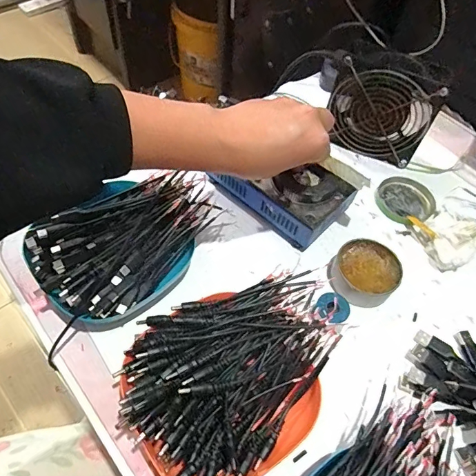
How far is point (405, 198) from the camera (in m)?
0.481
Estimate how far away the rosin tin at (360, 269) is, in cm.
40.8
